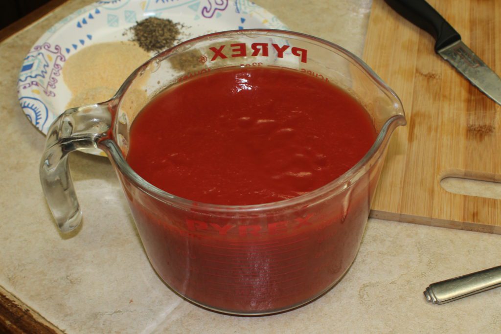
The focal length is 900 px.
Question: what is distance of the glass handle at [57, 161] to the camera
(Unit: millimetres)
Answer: 501

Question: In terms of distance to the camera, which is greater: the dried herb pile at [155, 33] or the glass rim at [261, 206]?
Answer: dried herb pile

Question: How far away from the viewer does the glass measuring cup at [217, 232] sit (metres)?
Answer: 0.458

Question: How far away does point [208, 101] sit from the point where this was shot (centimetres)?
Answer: 54.0

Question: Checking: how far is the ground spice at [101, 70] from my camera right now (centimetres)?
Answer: 70.3

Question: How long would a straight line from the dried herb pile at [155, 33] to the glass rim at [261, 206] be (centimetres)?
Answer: 34.1

